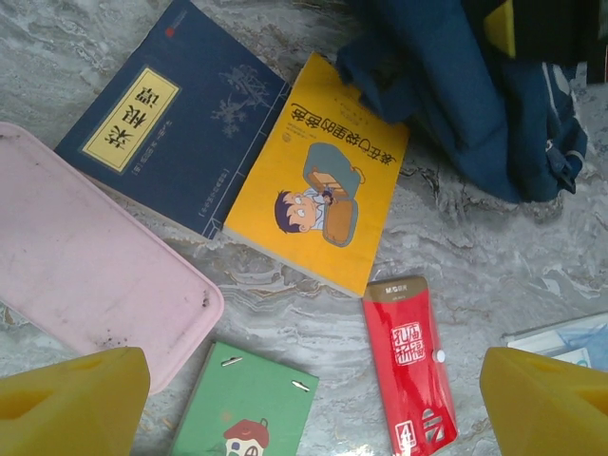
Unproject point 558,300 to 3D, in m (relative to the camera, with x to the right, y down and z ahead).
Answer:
(0.328, 0.095, 0.485)

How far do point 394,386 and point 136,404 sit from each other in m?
0.300

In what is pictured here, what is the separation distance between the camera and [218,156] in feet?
1.066

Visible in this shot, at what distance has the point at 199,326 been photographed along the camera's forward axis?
266mm

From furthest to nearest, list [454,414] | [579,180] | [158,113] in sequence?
[579,180] > [454,414] > [158,113]

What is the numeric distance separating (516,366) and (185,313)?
22.9cm

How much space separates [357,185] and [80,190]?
0.240 metres

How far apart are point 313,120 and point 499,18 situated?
6.97 inches

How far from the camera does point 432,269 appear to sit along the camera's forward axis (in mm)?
408

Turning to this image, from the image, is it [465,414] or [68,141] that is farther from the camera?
[465,414]

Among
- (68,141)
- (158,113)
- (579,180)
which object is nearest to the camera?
(68,141)

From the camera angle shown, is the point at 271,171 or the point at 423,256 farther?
the point at 423,256

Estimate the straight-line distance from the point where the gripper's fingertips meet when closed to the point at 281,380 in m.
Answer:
0.217

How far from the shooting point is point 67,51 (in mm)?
305

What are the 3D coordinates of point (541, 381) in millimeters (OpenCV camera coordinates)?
(45, 30, 71)

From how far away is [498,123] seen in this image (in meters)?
0.292

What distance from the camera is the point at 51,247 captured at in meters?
0.239

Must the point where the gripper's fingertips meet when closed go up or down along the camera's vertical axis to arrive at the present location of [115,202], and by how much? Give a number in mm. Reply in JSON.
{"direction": "up", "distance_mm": 53}

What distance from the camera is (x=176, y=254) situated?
0.273 meters

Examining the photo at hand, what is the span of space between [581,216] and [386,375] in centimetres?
43.4

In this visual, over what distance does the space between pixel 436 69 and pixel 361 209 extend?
0.147 m

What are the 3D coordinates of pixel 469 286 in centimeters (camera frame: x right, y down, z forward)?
(18.4, 6.6, 42.5)

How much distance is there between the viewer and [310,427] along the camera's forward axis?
0.308 metres

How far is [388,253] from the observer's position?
1.275ft

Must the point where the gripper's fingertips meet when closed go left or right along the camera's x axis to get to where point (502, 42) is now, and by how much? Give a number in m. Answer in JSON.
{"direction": "right", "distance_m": 0.130}

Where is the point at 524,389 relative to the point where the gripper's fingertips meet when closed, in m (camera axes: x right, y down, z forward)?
(0.043, -0.002, -0.017)

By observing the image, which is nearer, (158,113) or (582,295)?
(158,113)
